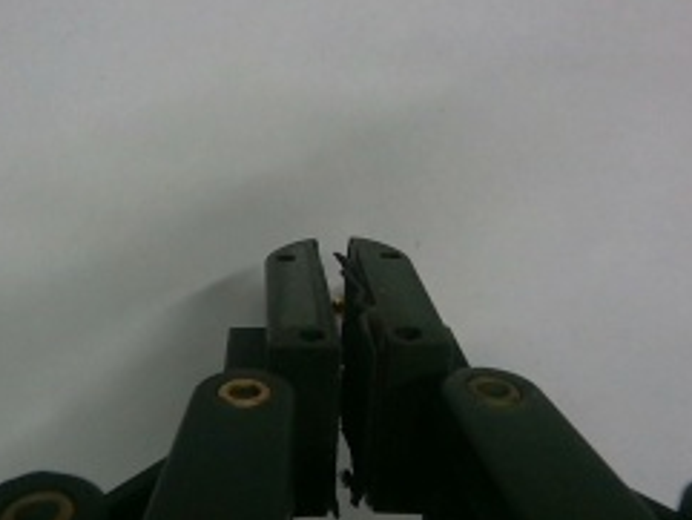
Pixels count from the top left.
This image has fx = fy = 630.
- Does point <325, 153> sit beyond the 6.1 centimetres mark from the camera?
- Yes.
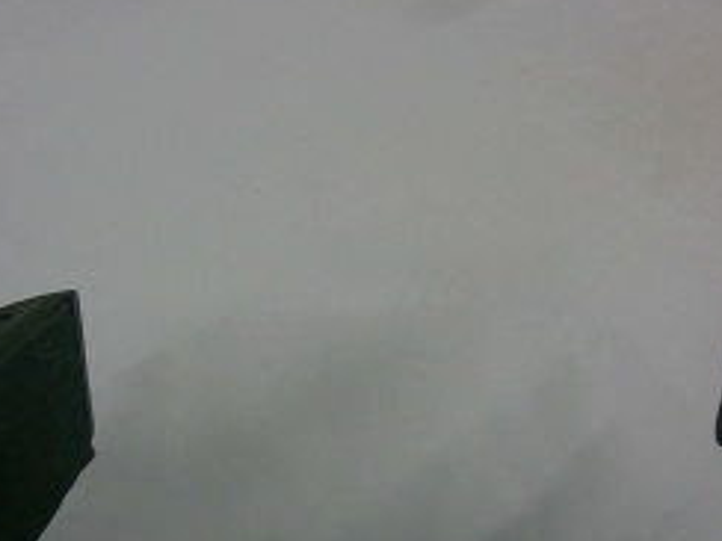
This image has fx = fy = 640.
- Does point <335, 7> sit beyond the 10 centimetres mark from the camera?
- Yes.
